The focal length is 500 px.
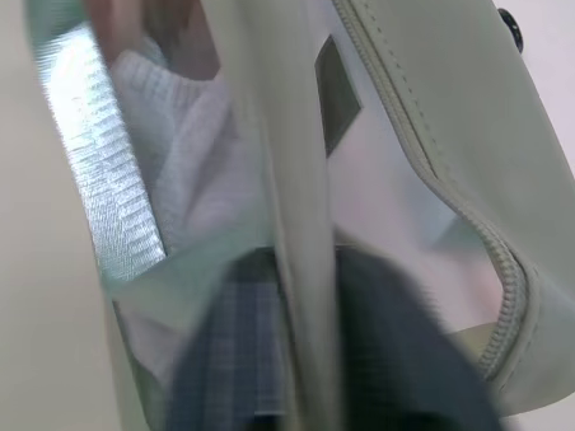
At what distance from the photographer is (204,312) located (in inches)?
2.97

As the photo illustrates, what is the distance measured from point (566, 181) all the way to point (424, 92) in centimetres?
4.1

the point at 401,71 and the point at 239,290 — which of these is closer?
the point at 239,290

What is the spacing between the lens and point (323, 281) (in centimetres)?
7.6

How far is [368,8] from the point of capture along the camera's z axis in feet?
0.369

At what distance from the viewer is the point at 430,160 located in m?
0.106

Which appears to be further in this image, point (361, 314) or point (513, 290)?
point (513, 290)

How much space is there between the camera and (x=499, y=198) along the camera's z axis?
0.109 metres

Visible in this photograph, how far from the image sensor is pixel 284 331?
0.223 feet

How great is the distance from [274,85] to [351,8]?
0.036 m

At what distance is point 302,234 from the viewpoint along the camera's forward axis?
7.8 centimetres

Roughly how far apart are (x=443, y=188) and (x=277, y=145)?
0.131 feet

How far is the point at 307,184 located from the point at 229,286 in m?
0.021

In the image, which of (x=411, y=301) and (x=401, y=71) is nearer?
(x=411, y=301)

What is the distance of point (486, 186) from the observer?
109 millimetres

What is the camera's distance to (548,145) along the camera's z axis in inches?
4.84

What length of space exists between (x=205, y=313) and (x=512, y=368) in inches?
2.27

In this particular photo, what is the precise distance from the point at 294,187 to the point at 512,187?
0.186ft

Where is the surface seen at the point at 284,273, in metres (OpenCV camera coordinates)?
(-0.001, 0.009, 0.076)

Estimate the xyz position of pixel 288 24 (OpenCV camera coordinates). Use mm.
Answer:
(0, -33, 89)

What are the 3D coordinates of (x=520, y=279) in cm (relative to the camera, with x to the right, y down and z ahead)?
(4.3, 1.2, 9.5)
